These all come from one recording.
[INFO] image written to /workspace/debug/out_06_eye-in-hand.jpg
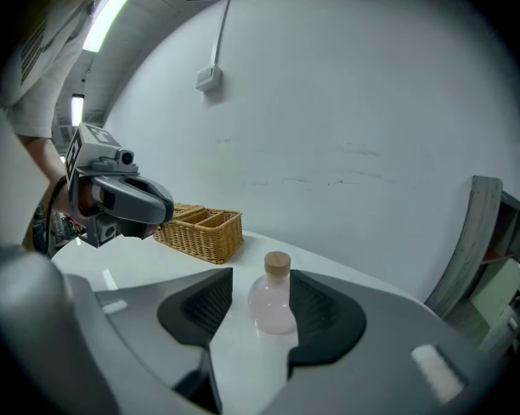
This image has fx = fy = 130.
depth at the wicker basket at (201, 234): 29 cm.
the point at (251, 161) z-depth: 41 cm.
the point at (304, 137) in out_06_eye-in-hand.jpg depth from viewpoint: 33 cm.
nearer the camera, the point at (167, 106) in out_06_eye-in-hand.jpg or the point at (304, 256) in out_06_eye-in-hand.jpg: The point at (304, 256) in out_06_eye-in-hand.jpg.
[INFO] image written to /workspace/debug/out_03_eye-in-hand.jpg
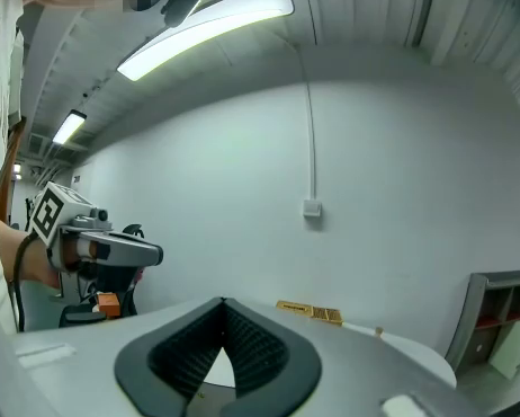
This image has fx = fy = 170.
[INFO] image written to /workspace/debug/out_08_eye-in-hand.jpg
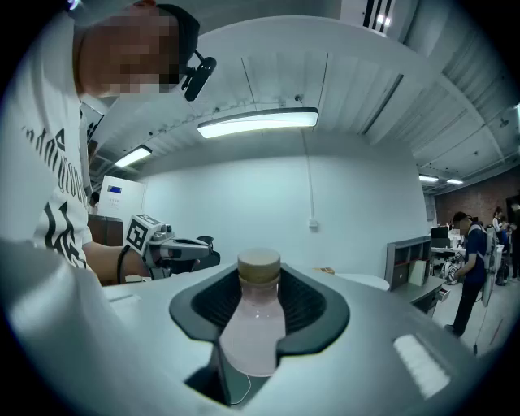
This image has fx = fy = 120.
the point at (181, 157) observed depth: 186 cm.
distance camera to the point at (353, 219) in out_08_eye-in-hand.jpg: 124 cm.
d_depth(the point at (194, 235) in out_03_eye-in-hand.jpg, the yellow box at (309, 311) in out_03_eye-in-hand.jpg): 41 cm.
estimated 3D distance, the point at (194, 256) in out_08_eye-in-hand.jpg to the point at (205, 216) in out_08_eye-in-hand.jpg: 150 cm.
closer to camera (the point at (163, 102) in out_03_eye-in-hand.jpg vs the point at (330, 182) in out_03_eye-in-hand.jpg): The point at (330, 182) in out_03_eye-in-hand.jpg.
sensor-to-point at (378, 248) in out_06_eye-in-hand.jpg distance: 31 cm.
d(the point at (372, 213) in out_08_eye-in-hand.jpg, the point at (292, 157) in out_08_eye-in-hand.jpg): 124 cm.
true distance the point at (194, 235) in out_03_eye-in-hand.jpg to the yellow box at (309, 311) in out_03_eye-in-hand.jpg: 87 cm.
